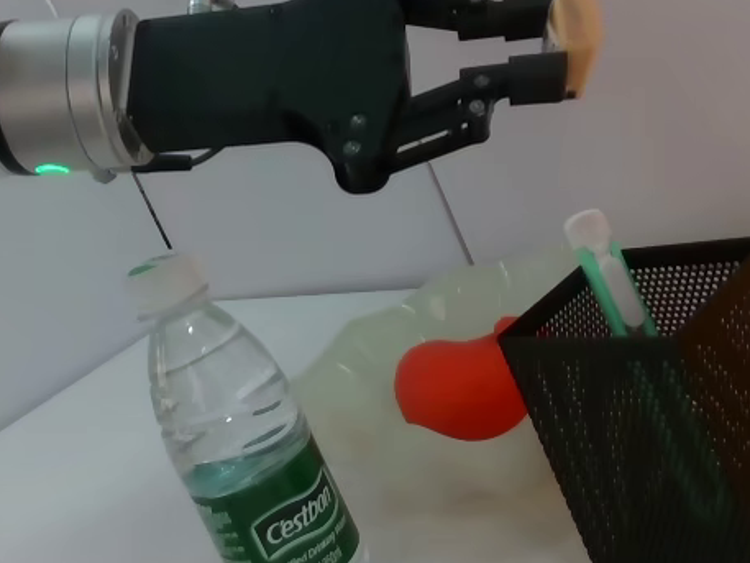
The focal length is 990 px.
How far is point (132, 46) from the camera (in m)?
0.336
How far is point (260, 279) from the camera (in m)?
0.997
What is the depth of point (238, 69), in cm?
32.5
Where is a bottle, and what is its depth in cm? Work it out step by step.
Location: (238, 440)
Opposite edges: (179, 473), (302, 414)
Apparent size = sqrt((302 - 179)^2 + (473 - 414)^2) = 136 px
True size ≈ 5.7 cm
Distance = focal length * true size / apparent size = 990 * 5.7 / 136 = 41.5 cm
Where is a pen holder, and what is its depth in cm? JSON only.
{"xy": [650, 427], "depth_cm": 33.4}
